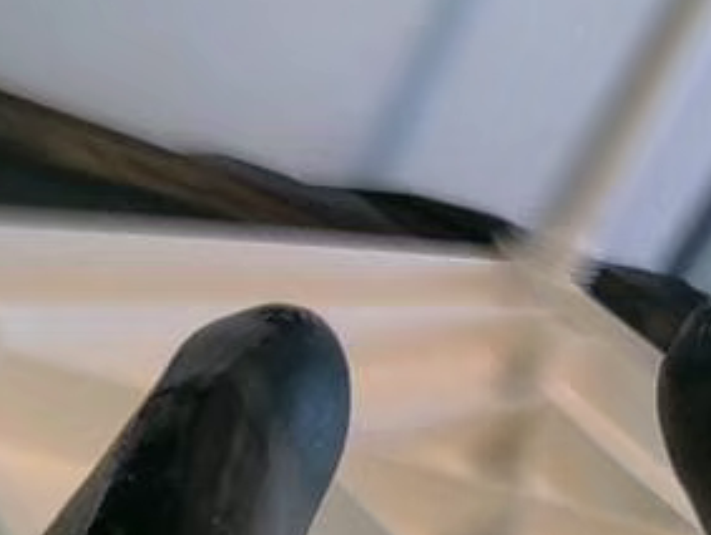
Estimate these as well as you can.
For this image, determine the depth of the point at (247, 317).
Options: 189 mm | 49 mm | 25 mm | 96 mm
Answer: 96 mm
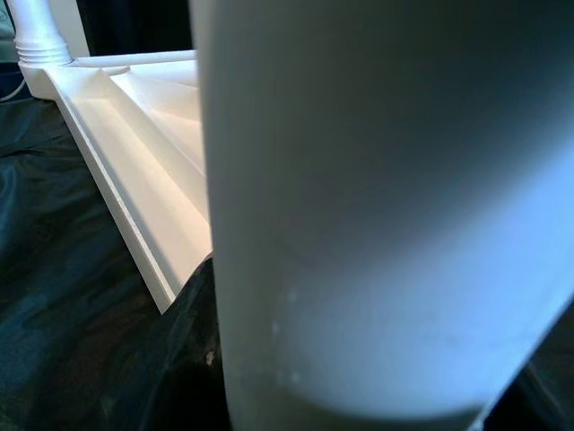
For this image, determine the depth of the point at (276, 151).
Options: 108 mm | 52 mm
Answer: 52 mm
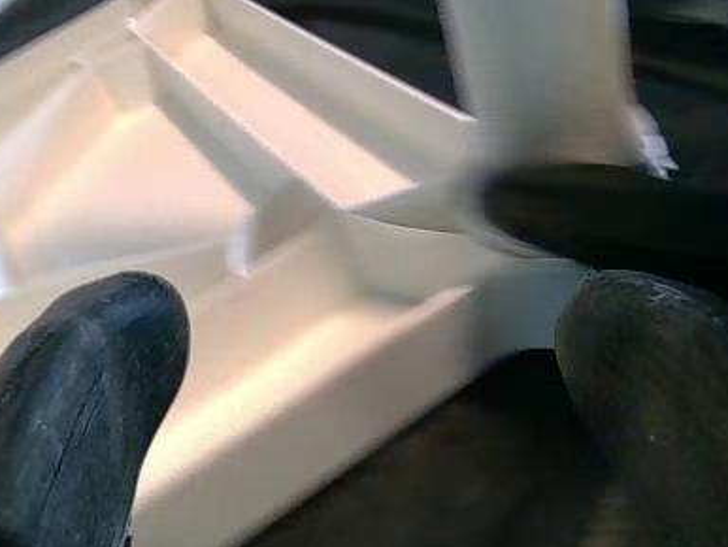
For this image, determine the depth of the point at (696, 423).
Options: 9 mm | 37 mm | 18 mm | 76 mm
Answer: 76 mm
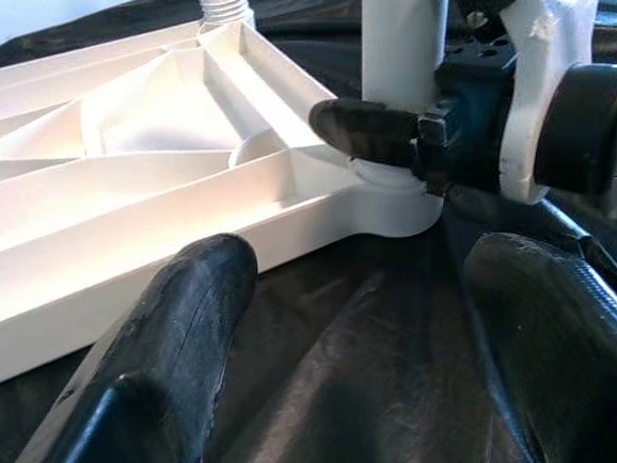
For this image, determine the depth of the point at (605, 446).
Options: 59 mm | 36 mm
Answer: 59 mm
